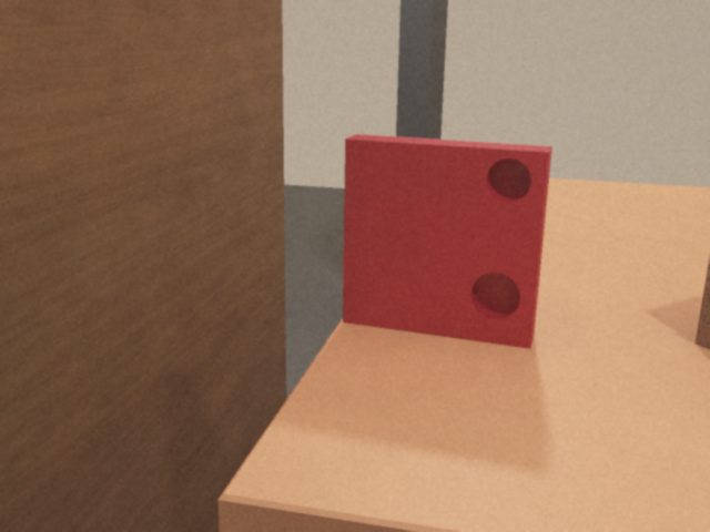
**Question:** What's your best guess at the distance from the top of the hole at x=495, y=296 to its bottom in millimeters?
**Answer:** 13 mm.

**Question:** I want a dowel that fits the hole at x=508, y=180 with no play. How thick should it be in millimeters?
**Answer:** 27 mm.

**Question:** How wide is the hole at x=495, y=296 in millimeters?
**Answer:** 31 mm.

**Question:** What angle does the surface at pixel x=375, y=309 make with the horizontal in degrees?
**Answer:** 90°.

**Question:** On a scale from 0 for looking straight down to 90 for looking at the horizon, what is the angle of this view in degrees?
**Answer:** 72°.

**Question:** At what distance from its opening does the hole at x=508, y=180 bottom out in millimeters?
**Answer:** 15 mm.

